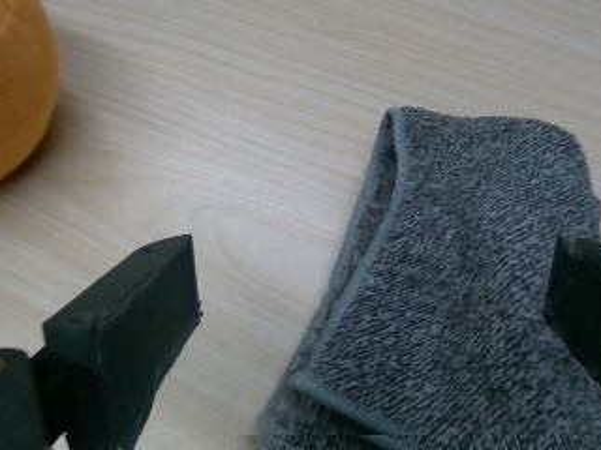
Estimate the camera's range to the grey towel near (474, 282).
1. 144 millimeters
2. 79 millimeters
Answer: 1. 144 millimeters
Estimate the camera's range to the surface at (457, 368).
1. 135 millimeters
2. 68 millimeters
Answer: 1. 135 millimeters
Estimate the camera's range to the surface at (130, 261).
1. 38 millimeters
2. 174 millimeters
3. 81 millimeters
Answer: 3. 81 millimeters
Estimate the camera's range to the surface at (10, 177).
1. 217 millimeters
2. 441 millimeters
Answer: 1. 217 millimeters
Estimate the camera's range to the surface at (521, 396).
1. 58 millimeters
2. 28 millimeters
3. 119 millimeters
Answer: 3. 119 millimeters
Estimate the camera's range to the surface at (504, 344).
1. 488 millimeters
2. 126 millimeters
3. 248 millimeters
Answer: 2. 126 millimeters
